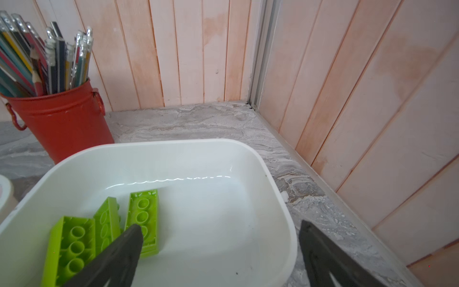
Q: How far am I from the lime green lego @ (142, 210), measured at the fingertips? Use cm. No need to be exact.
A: ~13 cm
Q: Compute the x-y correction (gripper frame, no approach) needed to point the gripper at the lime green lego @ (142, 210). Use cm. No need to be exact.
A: left by 9 cm; down by 6 cm
